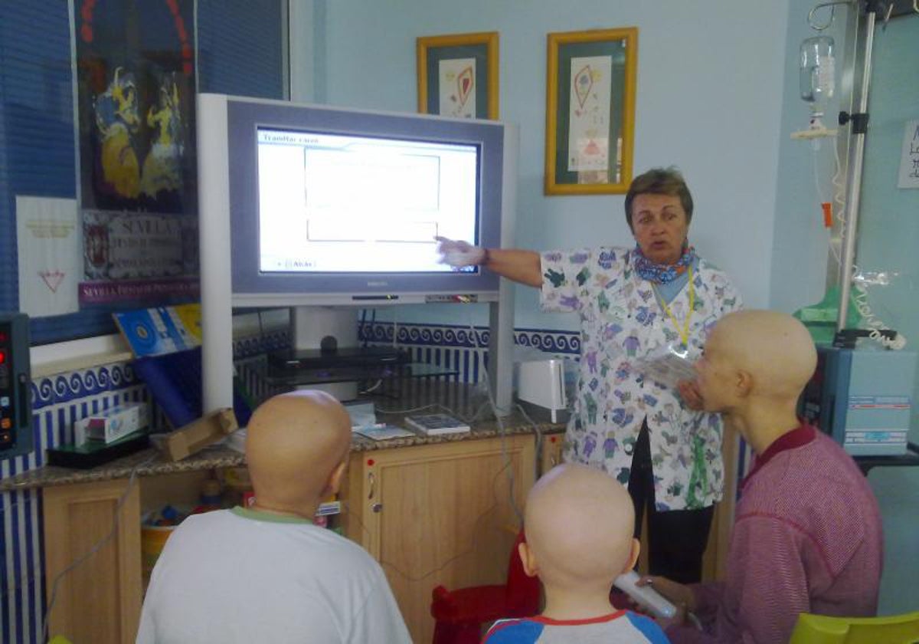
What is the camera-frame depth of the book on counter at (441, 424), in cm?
214.3
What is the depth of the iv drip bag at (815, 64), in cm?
218.4
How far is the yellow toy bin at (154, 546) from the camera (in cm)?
194.2
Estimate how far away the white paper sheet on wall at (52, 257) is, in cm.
183.7
